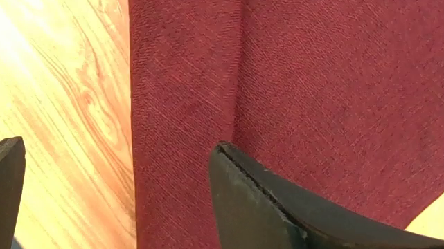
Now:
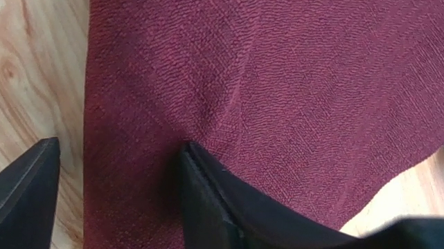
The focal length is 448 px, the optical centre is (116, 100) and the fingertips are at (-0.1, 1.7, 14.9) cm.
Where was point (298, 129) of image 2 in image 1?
[316, 143]
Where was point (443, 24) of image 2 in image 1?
out of view
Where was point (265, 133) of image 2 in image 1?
[284, 145]
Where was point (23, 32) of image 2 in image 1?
[96, 76]
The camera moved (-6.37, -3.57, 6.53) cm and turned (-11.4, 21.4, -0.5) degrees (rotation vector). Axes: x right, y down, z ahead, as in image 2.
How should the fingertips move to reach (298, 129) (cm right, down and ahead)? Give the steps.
Same point in image 1: (316, 143)
Lens distortion: small
With the camera's turn undone = (316, 143) rotated by (11.4, -21.4, 0.5) degrees = (136, 54)
Parallax in x = 136 - 298 = -162 px
Pixels from centre = 136 - 116 = 20 px
Depth = (focal length · move right - pixels from centre · move ahead) / parallax = (448 · (-6.37) - 20 · 6.53) / (-162) = (-2853.76 - 130.6) / (-162) = -2984.36 / (-162) = 18.4 cm
Right of the camera = (x - centre x) · depth / focal length = (298 - 116) · 18.4 / 448 = 7.5 cm
Down from the camera = (y - centre y) · depth / focal length = (129 - 100) · 18.4 / 448 = 1.2 cm
Offset = (right, down, depth) - fingertips = (7.5, 1.2, 18.4) - (-0.1, 1.7, 14.9) = (7.6, -0.5, 3.5) cm
Between the fingers? no
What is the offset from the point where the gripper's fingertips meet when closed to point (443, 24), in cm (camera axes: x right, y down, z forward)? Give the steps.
Same point in image 1: out of view, so can't triangulate
Depth ≈ 19.9 cm
Right of the camera ≈ 14.7 cm
Down from the camera ≈ -3.4 cm
Offset = (right, down, depth) - fingertips = (14.7, -3.4, 19.9) - (-0.1, 1.7, 14.9) = (14.8, -5.1, 5.0) cm
Between the fingers? no
